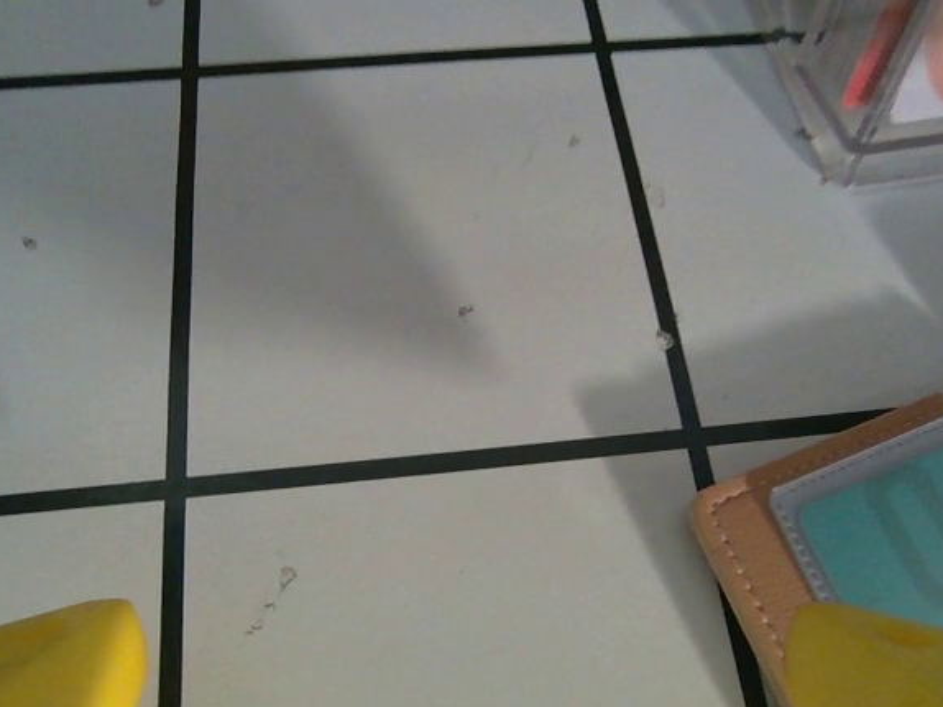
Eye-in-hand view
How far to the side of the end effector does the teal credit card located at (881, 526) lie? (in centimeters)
right: 7.4 cm

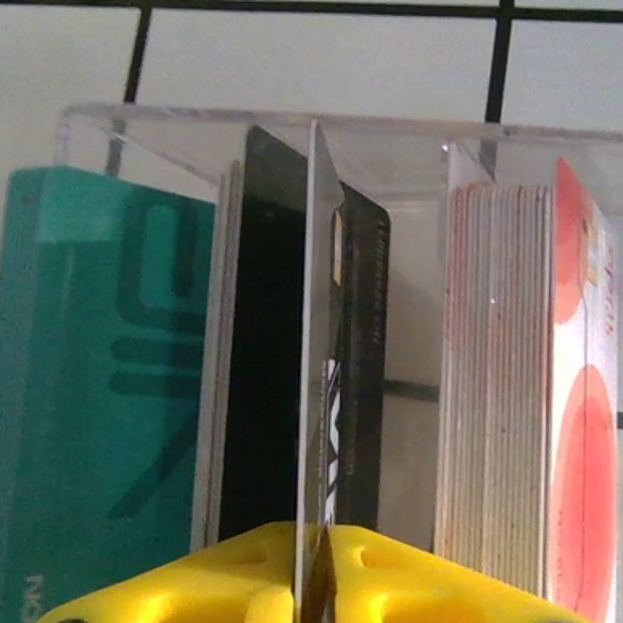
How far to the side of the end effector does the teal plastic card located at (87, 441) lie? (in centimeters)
left: 3.6 cm

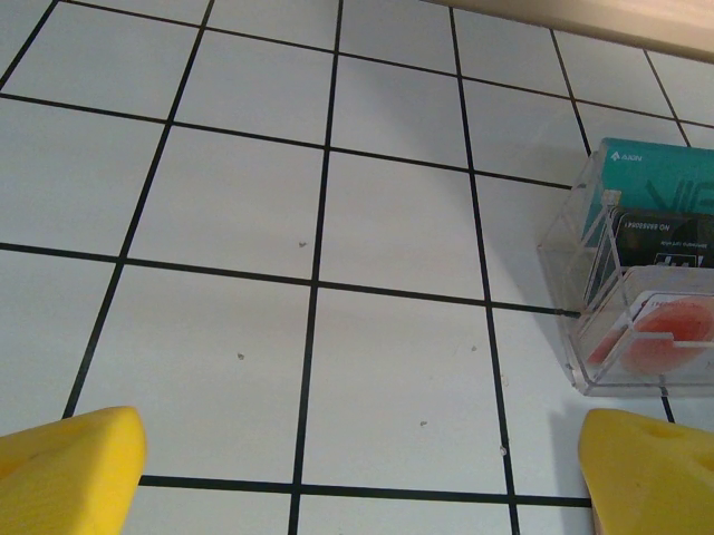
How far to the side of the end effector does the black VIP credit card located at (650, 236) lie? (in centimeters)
right: 15.3 cm

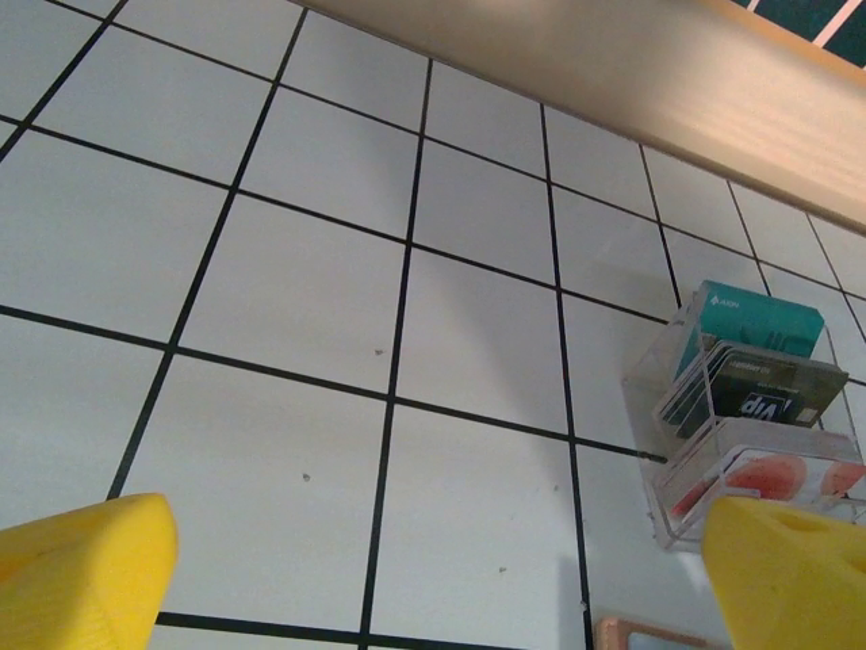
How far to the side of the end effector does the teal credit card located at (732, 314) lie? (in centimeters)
right: 15.6 cm

